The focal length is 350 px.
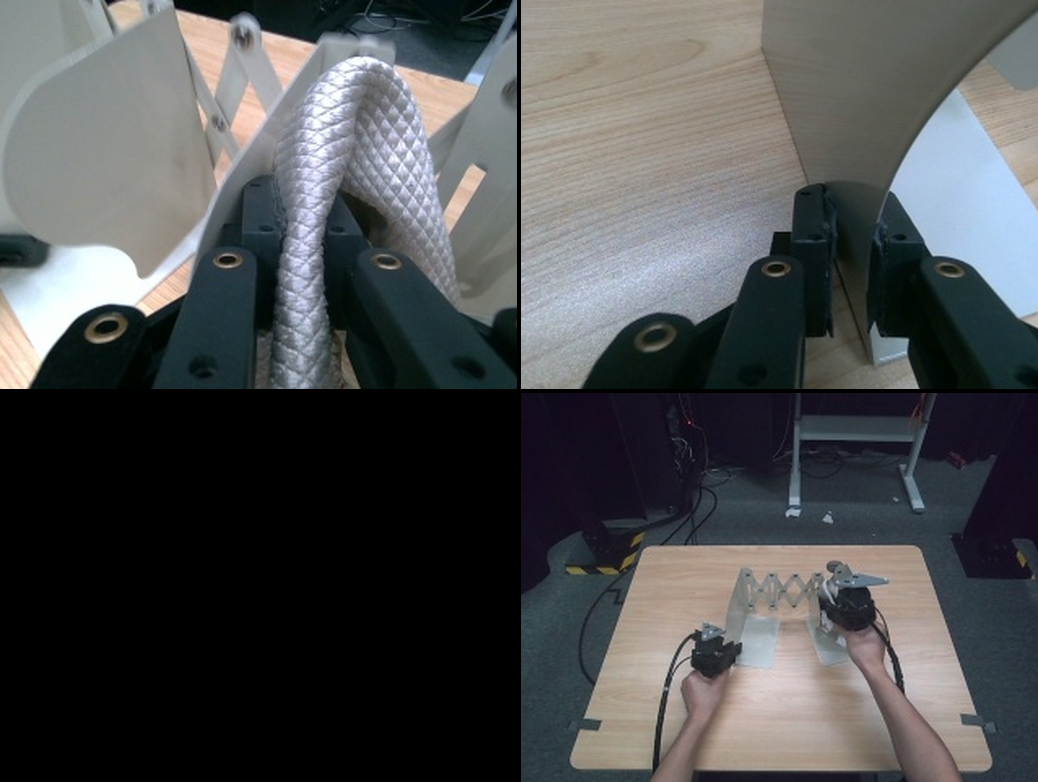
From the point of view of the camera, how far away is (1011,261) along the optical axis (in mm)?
114

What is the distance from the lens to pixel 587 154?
0.121 m

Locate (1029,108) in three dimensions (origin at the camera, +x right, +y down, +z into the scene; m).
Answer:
(0.120, -0.042, 0.159)

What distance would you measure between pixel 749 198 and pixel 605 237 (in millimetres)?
44

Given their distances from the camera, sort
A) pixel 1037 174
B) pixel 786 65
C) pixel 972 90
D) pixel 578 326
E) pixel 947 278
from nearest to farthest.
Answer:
pixel 947 278 < pixel 578 326 < pixel 786 65 < pixel 1037 174 < pixel 972 90

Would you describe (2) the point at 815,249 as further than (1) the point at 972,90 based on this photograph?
No

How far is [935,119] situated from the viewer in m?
0.147

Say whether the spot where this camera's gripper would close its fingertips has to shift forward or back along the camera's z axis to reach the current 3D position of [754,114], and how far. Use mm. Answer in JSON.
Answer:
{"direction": "forward", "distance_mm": 25}

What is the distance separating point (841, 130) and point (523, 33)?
5.58 inches

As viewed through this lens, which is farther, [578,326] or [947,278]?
[578,326]

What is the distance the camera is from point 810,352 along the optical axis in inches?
3.73

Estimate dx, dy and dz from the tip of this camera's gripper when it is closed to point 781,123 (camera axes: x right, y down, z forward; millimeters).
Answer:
(-17, -35, 24)

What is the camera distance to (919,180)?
0.129 metres

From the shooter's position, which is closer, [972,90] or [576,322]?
[576,322]

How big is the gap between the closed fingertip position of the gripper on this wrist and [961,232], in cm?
4.6

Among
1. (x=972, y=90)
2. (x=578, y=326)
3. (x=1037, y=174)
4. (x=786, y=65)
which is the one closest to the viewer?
(x=578, y=326)

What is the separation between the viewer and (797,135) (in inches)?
4.95

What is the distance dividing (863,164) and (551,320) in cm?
8.8

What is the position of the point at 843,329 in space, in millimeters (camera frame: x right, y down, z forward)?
(18, 38, 98)

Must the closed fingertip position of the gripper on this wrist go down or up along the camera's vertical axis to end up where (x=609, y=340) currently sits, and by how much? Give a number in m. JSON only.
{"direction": "down", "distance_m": 0.030}

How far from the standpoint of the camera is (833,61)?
0.261 ft

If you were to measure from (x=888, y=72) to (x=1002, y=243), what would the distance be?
0.092 meters

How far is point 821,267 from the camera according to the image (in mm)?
71

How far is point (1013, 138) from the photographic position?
14.7 centimetres

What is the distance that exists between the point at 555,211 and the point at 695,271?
0.151 ft

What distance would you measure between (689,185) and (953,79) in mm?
90

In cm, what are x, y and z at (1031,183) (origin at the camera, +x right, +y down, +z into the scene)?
(10.3, -0.4, 13.4)
